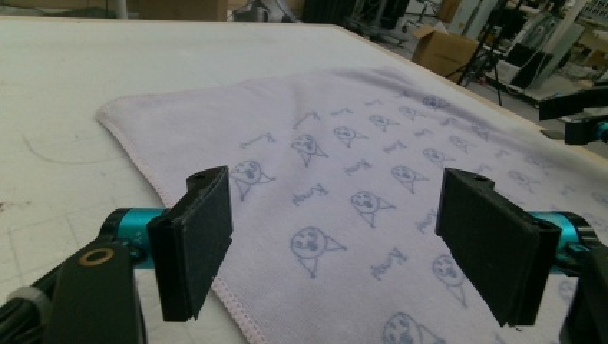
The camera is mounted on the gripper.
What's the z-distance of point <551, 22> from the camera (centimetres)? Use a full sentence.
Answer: The range from the camera to point <551, 22> is 289.4 cm.
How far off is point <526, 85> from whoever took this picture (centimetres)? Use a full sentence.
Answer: From where the picture was taken, point <526, 85> is about 296.4 cm away.
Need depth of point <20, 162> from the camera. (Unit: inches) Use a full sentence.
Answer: The distance between the lens and point <20, 162> is 6.3 in.
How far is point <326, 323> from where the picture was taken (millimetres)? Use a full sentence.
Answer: Point <326, 323> is at a depth of 134 mm.
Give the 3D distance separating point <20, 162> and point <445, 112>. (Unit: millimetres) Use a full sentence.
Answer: The 3D distance between point <20, 162> and point <445, 112> comes to 378 mm.
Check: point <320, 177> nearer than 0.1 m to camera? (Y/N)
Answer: N
